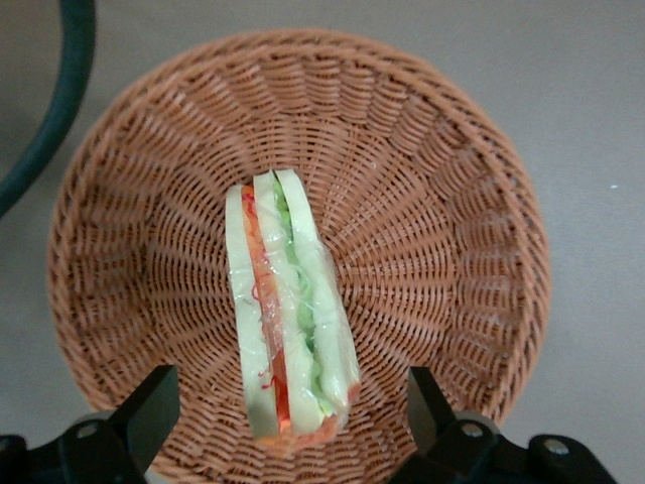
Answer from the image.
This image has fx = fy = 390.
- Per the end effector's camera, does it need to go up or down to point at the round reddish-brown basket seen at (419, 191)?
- Go up.
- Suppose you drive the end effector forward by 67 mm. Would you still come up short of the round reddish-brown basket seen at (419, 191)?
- yes
